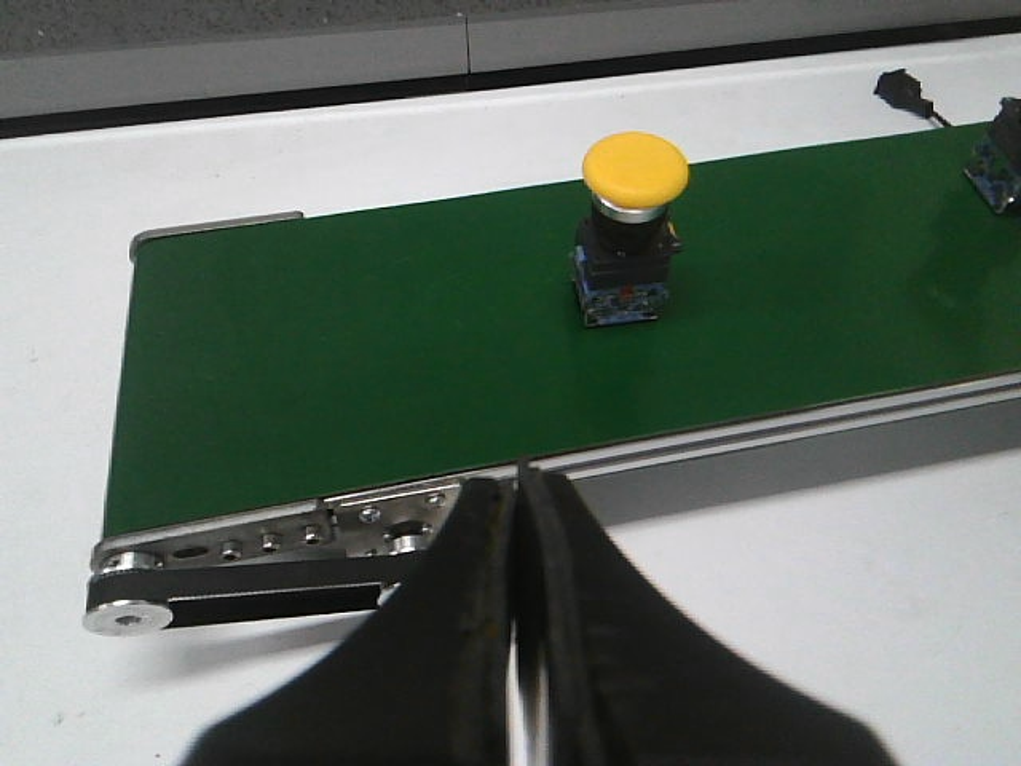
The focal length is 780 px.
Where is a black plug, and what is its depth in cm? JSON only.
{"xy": [898, 88], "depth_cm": 53.5}
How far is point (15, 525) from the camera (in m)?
0.349
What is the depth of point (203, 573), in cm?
26.9
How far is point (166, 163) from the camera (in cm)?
50.1
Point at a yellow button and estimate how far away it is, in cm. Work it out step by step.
Position in the image: (632, 168)
Edges: (583, 169), (688, 169)
Apparent size = 688 - 583 = 105 px
True size ≈ 3.6 cm
Depth = focal length · true size / apparent size = 780 · 3.6 / 105 = 26.7 cm
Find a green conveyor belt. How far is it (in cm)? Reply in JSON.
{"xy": [348, 351], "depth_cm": 32.3}
